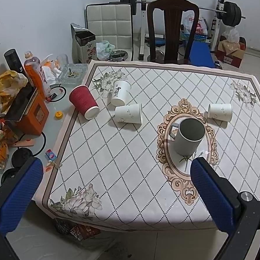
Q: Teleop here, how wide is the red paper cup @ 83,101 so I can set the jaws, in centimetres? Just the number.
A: 7.8
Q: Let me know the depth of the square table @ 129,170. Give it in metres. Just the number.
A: 0.525
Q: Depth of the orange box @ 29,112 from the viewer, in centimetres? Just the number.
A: 56.4
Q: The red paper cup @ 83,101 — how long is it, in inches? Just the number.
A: 5.2
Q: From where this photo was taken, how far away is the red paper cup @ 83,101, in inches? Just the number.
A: 25.4
